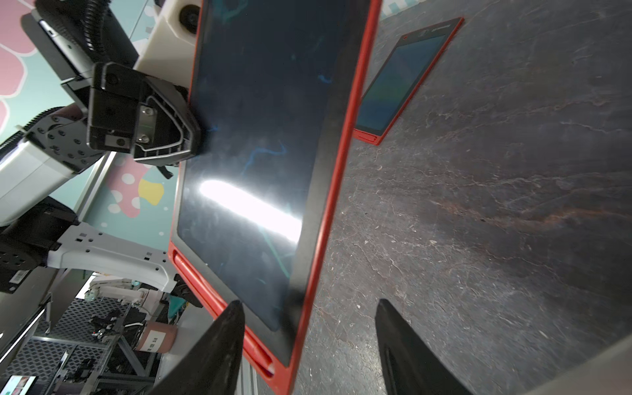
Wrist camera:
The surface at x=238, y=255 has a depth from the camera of 0.12 metres.
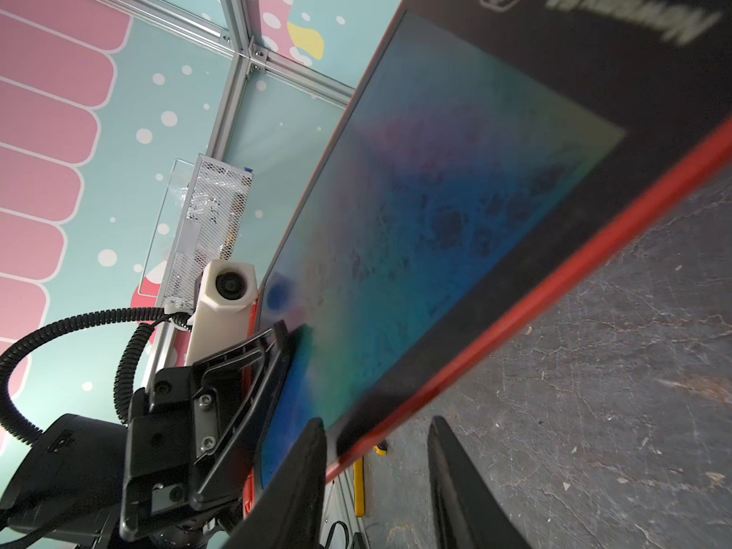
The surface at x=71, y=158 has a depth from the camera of 0.60 metres.
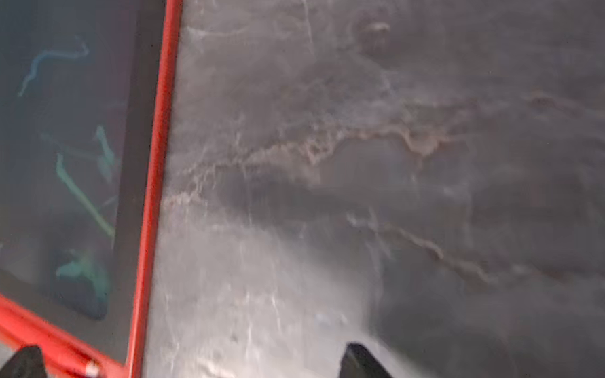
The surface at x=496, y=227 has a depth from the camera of 0.10 metres.
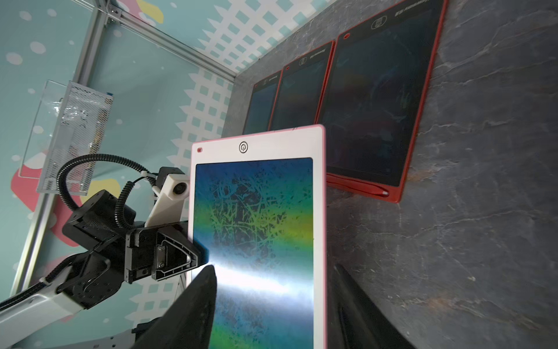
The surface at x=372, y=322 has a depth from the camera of 0.06 metres.
